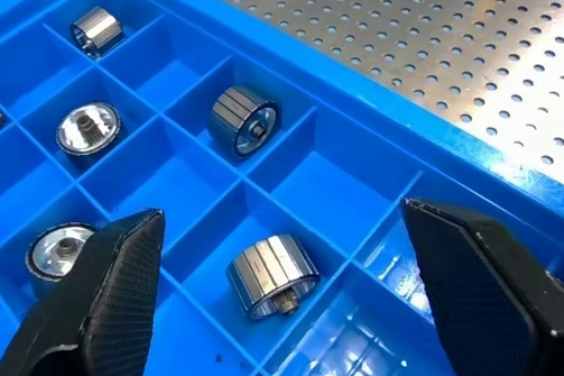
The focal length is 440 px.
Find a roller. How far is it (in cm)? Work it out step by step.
Location: (271, 274)
Edges: (237, 295), (310, 259)
Span in pixels = √((310 − 237)² + (295 − 259)²) = 81 px
True span ≈ 3.2 cm
Depth = focal length × true span / span in pixels = 440 × 3.2 / 81 = 17.4 cm
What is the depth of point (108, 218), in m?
0.193
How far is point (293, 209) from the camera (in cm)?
21.7
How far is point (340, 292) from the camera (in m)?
0.190
